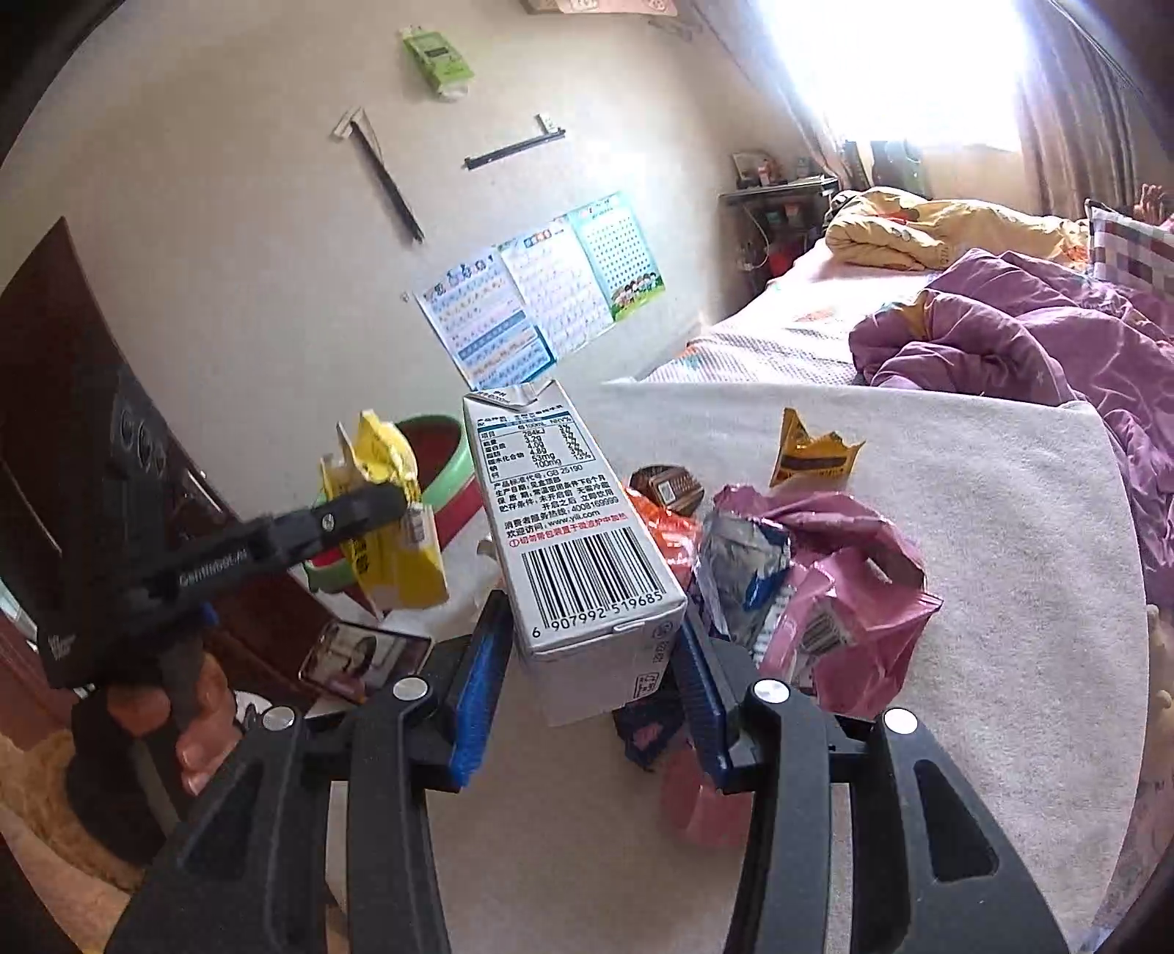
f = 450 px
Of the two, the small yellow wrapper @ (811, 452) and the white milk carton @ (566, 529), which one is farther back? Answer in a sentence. Ranking the small yellow wrapper @ (811, 452) and the white milk carton @ (566, 529) by depth, the farther comes out as the small yellow wrapper.
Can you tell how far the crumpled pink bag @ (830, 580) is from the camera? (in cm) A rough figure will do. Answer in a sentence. The crumpled pink bag @ (830, 580) lies at roughly 16 cm from the camera.
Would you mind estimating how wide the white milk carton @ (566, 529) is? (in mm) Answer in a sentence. The white milk carton @ (566, 529) is approximately 38 mm in width.
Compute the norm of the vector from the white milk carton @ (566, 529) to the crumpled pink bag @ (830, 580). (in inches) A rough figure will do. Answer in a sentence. A string stretched from the white milk carton @ (566, 529) to the crumpled pink bag @ (830, 580) would measure 5 in.
